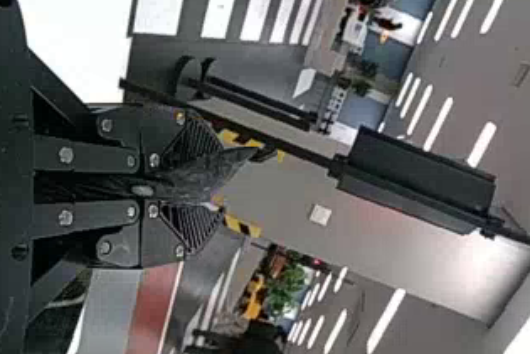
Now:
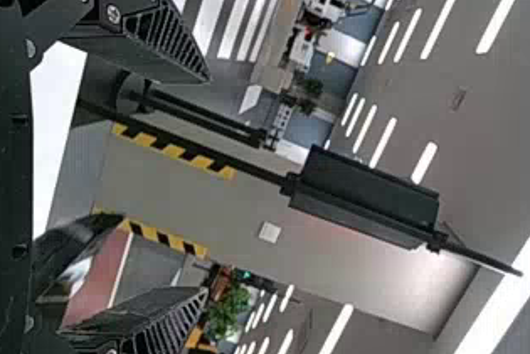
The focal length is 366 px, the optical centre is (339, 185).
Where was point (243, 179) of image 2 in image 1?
[292, 162]
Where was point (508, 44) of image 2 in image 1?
out of view
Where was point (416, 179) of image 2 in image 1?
[473, 161]
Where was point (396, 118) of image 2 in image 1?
[452, 98]
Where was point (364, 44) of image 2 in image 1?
[420, 21]
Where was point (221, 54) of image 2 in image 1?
[273, 39]
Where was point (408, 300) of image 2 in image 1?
[460, 287]
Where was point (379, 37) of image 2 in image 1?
[436, 13]
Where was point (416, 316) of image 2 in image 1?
[469, 303]
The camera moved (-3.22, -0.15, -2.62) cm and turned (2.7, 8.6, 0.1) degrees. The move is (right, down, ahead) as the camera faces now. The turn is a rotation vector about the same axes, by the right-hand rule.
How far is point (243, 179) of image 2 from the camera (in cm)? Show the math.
Same point in image 1: (292, 162)
Lens distortion: small
Corrected for the turn = (292, 162) rotated by (-2.7, -8.6, -0.1) degrees = (235, 179)
Shift in x = 235 - 243 = -8 px, too small to triangulate
Depth ≈ 234.0 cm
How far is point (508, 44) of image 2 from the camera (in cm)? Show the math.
Same point in image 1: out of view, so can't triangulate
Depth ≈ 353.3 cm
